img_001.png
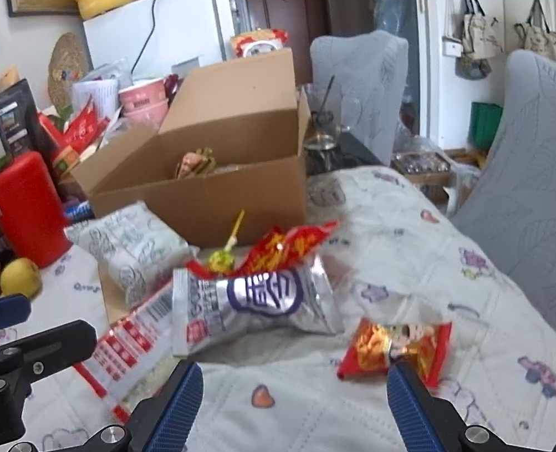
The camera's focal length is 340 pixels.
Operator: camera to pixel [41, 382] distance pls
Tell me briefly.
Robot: The distance between the lens and pixel [41, 382] is 9.1 in.
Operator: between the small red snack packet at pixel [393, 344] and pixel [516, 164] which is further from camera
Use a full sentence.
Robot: Of the two, the small red snack packet at pixel [393, 344] and pixel [516, 164], the farther is pixel [516, 164].
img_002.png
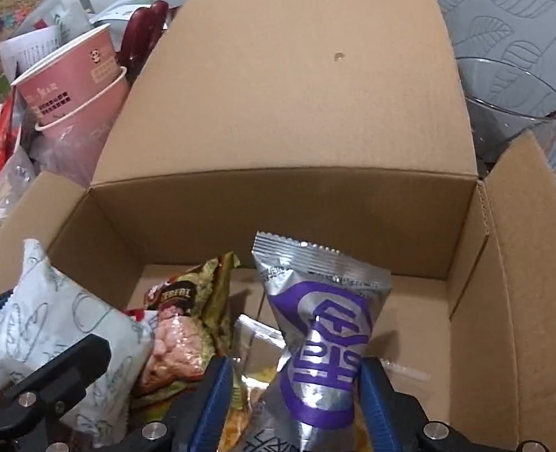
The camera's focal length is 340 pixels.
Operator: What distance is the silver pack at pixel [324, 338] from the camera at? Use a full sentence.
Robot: In this image, the depth of the silver pack at pixel [324, 338] is roughly 4.2 in.
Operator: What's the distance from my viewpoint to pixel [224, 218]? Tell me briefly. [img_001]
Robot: Pixel [224, 218] appears at a camera distance of 13.2 in.
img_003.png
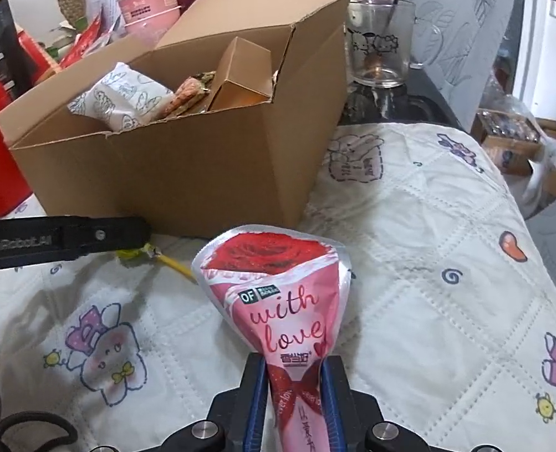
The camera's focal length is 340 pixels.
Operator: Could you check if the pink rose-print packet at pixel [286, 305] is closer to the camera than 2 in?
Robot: No.
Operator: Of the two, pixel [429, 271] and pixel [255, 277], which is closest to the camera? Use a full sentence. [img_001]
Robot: When pixel [429, 271] and pixel [255, 277] are compared by distance to the camera, the closer is pixel [255, 277].
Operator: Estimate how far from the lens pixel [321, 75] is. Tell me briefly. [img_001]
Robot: The camera is separated from pixel [321, 75] by 36.2 in.
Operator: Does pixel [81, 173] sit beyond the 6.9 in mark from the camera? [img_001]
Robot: Yes.
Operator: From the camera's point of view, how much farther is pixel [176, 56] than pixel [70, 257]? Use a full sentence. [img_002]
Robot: The depth offset of pixel [176, 56] relative to pixel [70, 257] is 1.8 in.
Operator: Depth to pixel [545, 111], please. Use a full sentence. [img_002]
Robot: Seen from the camera, pixel [545, 111] lies at a depth of 6.4 in.
